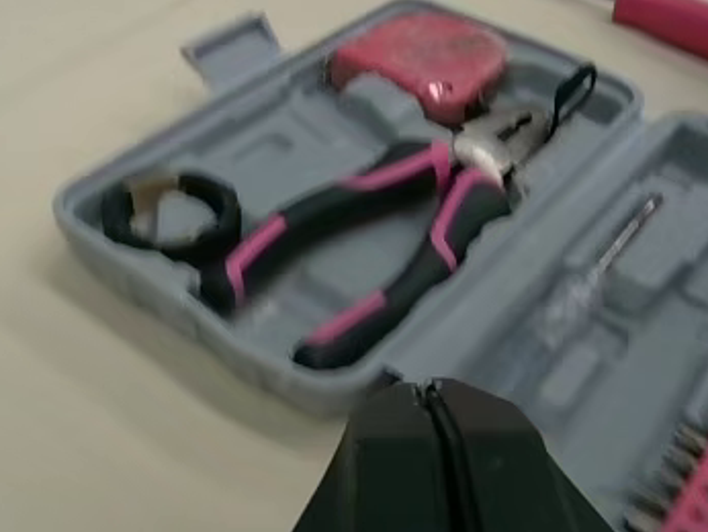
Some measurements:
### Check which of the spot at pixel 273,127 and the spot at pixel 465,461 is farther from the camera.
the spot at pixel 273,127

### distance from camera to the spot at pixel 170,418? Roughly is fine.
21 cm

### Please verify whether the lens is less than 10 cm from the spot at pixel 498,469.
yes

### Quick one: depth of the spot at pixel 207,473? Roughly is fine.
20 cm

